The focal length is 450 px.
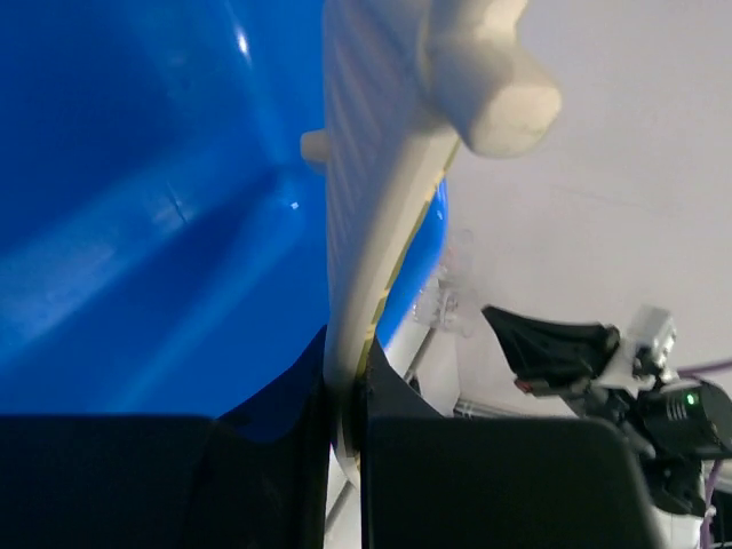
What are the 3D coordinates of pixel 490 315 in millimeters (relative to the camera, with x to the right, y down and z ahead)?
(135, 40, 489)

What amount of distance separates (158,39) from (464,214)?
56.7 cm

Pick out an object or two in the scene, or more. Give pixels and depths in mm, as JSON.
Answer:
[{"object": "mat", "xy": [357, 170], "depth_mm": 86}]

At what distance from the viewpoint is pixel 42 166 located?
24.5 centimetres

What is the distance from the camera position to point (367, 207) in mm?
76

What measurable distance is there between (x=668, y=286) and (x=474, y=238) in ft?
1.003

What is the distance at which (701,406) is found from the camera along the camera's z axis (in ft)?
1.227

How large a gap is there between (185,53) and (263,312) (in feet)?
0.647

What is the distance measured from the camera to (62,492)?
3.1 cm

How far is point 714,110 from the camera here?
0.533m

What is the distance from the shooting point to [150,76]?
29.3 centimetres

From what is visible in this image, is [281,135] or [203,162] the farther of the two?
[281,135]

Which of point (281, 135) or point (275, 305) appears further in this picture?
point (281, 135)

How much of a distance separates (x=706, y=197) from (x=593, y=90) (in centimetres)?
20.8

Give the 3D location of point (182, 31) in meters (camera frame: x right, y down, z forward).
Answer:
(-0.128, -0.173, 0.310)

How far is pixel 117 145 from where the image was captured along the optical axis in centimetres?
28.0

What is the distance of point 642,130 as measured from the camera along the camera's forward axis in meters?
0.578

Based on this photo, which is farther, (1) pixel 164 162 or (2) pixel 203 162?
(2) pixel 203 162
